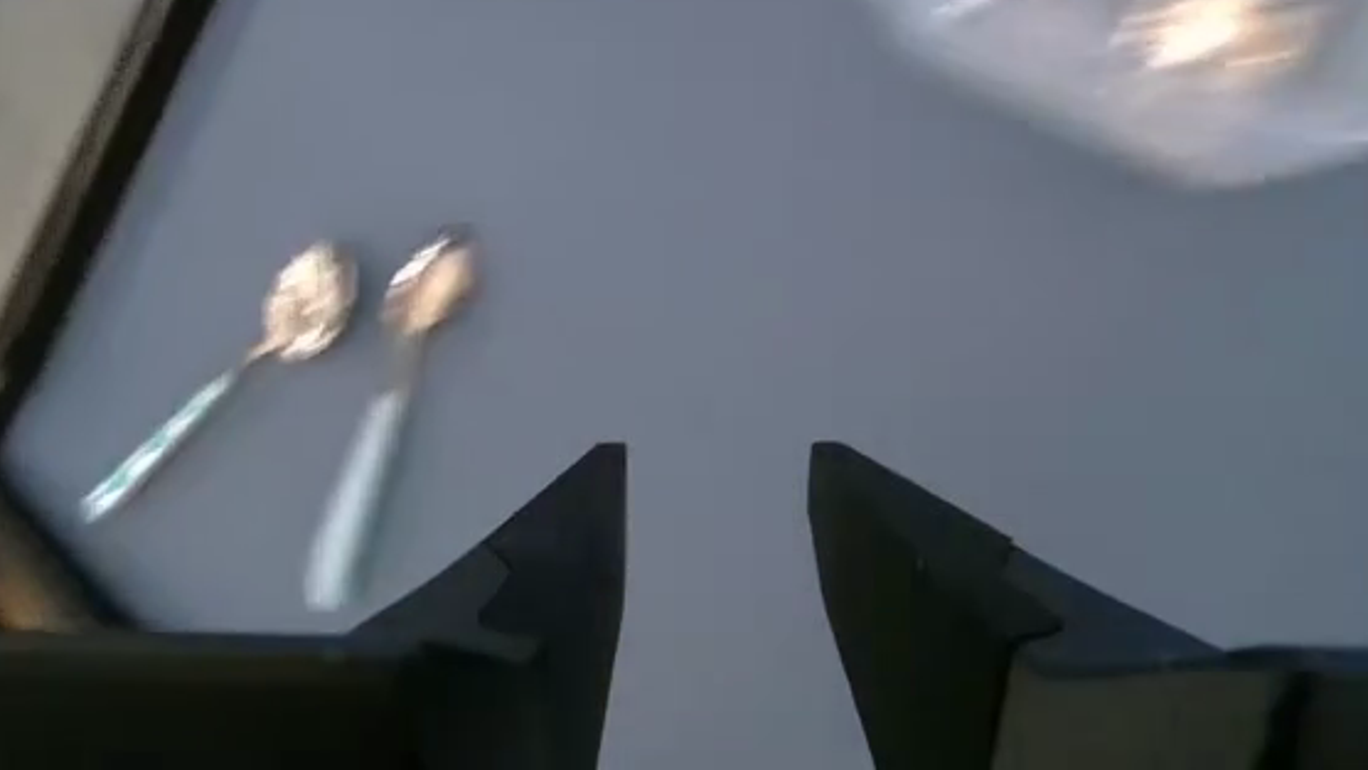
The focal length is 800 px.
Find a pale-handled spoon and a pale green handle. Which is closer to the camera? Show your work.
Pale-handled spoon: at (429, 286), depth ≈ 29.6 cm
Pale green handle: at (111, 490), depth ≈ 34.6 cm
Comparison: 29.6 < 34.6
Closer to the camera: pale-handled spoon
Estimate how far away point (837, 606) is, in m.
0.094
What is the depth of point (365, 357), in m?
0.310
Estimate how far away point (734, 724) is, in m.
0.253
